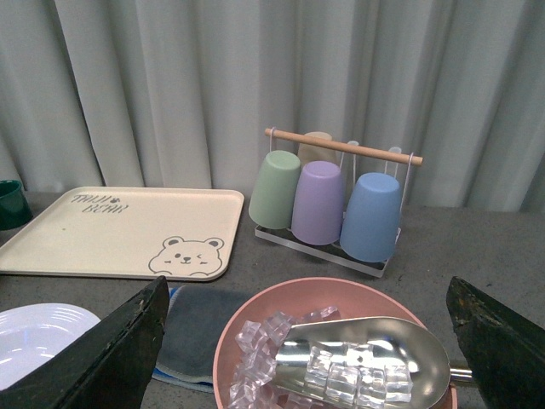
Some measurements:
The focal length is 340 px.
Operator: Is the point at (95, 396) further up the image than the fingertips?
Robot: No.
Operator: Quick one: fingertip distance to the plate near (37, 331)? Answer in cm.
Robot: The gap from the gripper tips to the plate near (37, 331) is around 44.2 centimetres.
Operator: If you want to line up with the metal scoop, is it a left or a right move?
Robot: To bring the tool in line with the metal scoop, nudge it right.
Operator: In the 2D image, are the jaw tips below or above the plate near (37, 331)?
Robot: In the 2D image, the jaw tips are above the plate near (37, 331).
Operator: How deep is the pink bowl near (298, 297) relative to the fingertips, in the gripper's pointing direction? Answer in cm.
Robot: The fingertips would draw level with the pink bowl after a forward move of 19.9 centimetres.
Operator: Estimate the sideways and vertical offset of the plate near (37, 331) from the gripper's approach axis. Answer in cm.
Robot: The sideways and vertical offset from the gripper's axis to the plate near (37, 331) is 29.4 centimetres to the left and 26.2 centimetres down.
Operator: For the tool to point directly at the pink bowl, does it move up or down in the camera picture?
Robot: To point straight at the pink bowl, the robot's hand shifts in its camera picture down.
